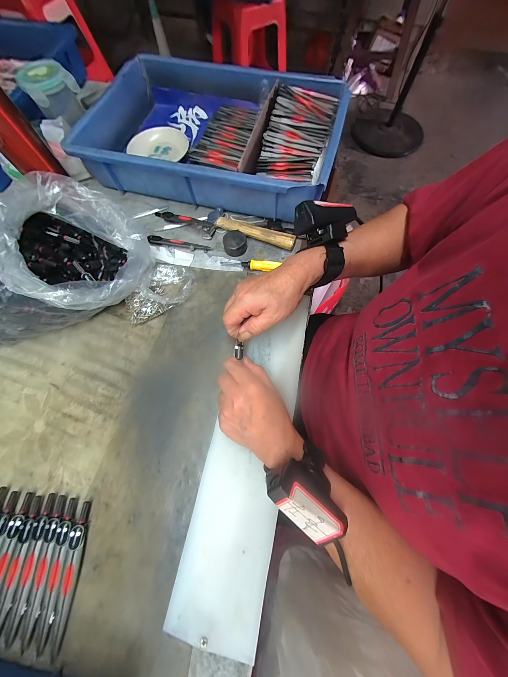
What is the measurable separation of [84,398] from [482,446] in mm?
410

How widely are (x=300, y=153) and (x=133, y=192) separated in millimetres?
324

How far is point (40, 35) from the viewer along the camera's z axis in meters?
0.55

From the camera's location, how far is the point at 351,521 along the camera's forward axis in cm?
21.6

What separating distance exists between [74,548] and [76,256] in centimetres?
37.4

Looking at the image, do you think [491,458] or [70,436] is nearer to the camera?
[491,458]

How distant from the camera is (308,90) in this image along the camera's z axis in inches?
17.13

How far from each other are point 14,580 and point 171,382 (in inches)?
9.85

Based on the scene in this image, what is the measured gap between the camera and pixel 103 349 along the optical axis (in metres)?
0.34

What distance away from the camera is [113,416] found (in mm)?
309

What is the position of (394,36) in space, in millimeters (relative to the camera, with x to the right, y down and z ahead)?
(916, -1976, 1517)

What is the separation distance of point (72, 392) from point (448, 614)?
0.44 metres

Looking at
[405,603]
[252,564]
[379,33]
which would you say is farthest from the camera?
[379,33]

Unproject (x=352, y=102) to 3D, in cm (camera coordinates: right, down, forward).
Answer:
(70.6, -168.7, 166.0)

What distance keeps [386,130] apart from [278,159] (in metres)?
1.64

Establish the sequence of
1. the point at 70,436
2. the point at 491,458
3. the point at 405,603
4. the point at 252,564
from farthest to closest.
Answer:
the point at 70,436 > the point at 252,564 > the point at 405,603 > the point at 491,458

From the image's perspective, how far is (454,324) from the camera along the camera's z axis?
16.3cm

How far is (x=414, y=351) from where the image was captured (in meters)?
0.19

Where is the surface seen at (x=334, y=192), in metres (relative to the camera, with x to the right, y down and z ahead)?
(0.448, -0.814, 1.298)

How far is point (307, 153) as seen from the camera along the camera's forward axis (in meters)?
0.43

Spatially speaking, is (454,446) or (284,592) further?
(284,592)

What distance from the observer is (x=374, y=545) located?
203 millimetres
